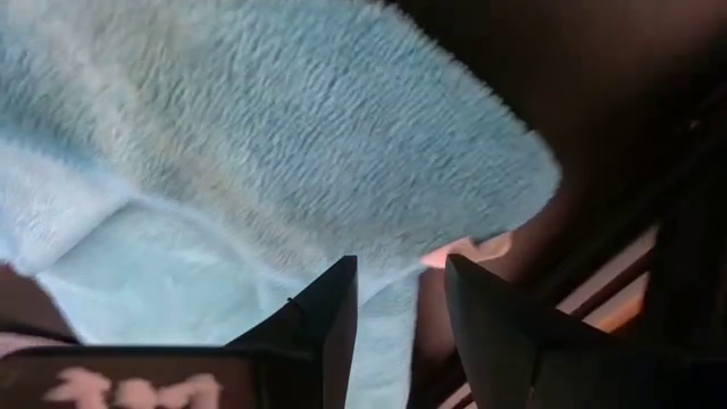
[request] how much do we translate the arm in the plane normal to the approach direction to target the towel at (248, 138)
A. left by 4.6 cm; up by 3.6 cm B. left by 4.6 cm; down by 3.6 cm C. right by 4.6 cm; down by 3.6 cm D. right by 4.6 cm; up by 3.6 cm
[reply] A
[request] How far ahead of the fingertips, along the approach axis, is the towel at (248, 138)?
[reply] 1.7 cm
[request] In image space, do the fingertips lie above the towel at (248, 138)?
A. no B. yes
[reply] A
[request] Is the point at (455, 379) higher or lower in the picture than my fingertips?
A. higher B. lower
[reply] B
